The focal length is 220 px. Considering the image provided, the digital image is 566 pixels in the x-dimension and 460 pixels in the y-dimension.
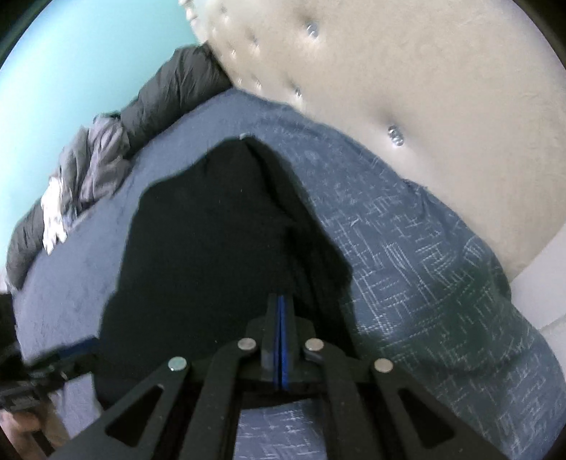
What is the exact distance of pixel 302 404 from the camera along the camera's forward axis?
0.322 ft

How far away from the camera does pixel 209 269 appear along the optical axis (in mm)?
150

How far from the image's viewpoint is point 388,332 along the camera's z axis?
10.6cm

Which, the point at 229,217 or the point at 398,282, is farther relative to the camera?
the point at 229,217

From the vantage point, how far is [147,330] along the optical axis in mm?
140

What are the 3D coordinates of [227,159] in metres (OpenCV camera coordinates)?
(-0.056, -0.073, 0.213)

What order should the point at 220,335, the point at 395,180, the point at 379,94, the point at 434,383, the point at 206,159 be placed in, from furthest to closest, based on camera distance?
the point at 206,159 → the point at 395,180 → the point at 379,94 → the point at 220,335 → the point at 434,383

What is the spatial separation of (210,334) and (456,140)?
0.204m

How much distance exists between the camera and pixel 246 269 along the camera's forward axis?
13.7cm

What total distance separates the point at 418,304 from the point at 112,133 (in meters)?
0.915

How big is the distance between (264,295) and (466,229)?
14.4 cm

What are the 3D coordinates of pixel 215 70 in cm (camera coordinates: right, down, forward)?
(-22.4, -54.2, 57.8)

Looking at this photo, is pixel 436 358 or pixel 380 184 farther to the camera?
pixel 380 184

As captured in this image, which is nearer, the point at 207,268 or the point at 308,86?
the point at 207,268

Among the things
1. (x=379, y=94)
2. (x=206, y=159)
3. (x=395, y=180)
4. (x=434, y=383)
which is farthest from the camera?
(x=206, y=159)

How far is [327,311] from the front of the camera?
0.384 ft

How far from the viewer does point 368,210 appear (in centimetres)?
16.6

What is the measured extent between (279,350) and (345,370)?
0.085ft

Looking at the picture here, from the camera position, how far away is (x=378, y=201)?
168 millimetres

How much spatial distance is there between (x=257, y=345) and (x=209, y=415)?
0.036 metres

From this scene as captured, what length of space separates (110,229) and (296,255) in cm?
48.6

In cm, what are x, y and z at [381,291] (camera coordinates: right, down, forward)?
(6.1, 3.7, 12.3)

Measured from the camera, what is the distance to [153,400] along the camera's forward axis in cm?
4.5
